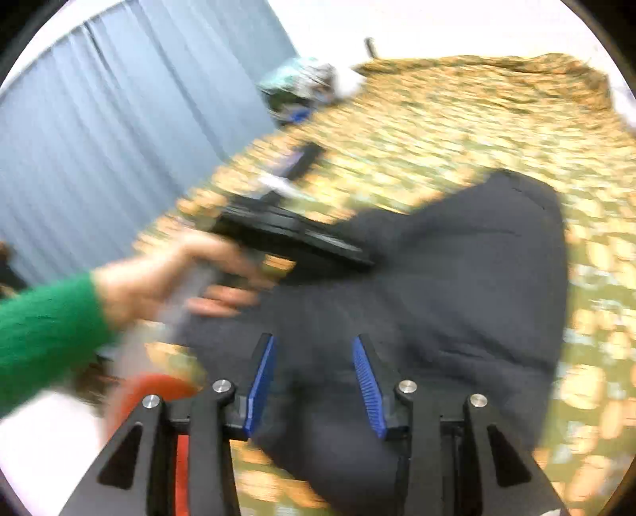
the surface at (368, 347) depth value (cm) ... 10.2
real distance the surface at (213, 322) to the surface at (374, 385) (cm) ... 16.4
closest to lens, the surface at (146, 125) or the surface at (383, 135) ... surface at (383, 135)
